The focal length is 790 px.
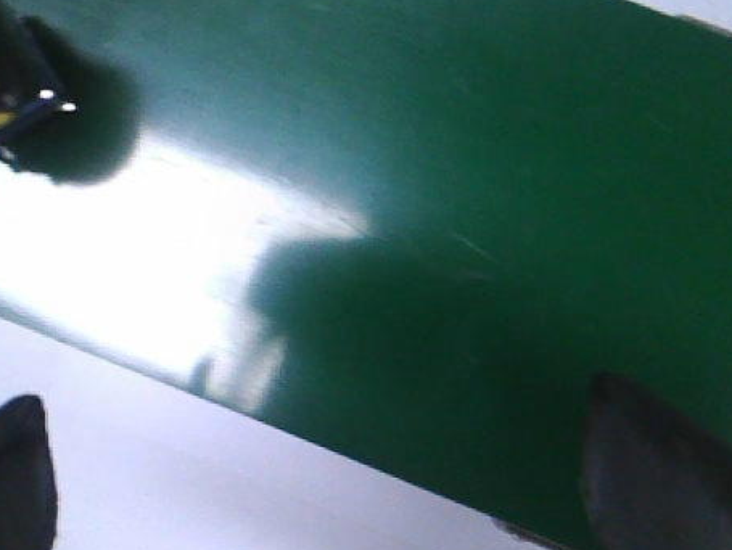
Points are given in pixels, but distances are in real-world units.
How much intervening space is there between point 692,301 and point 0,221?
0.194 meters

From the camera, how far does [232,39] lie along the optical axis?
0.721 ft

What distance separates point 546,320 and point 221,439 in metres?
0.131

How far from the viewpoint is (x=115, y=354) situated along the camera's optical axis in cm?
22.0

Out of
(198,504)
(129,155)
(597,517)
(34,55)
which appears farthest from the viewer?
(198,504)

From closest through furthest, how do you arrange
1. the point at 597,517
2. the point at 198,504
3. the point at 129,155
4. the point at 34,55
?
the point at 597,517, the point at 34,55, the point at 129,155, the point at 198,504

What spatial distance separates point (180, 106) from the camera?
219 millimetres

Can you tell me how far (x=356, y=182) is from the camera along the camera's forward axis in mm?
222

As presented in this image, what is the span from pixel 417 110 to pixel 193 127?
2.50 inches

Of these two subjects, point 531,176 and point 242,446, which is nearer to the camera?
point 531,176

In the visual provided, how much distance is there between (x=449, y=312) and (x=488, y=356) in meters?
0.016

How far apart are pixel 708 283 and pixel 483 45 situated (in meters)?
0.090

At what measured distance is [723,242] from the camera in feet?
0.746

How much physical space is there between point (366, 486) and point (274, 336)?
96 millimetres

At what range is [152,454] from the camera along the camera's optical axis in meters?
0.291

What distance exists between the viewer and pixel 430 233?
0.734 feet

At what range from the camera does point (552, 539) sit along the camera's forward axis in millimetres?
225

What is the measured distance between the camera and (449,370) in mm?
224

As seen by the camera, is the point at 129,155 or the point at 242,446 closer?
the point at 129,155

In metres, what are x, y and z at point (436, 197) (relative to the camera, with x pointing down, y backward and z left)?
(-0.022, -0.224, -0.020)

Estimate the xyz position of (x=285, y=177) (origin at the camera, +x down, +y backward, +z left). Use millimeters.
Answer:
(-27, -221, 23)

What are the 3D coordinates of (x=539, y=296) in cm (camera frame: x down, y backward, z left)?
(0.6, -22.5, -4.8)

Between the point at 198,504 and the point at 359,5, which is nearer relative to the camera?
the point at 359,5
